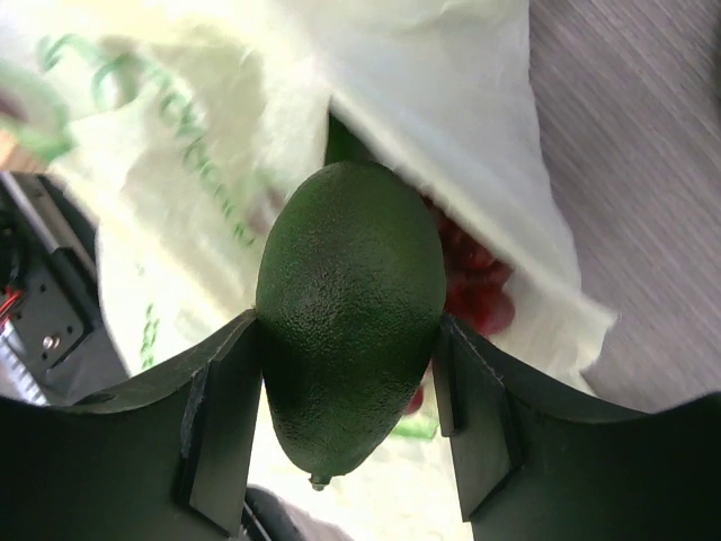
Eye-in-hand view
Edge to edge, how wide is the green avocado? 5.2 centimeters
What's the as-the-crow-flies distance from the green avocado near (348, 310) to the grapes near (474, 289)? 7.3 centimeters
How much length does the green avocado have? 9.3 centimeters
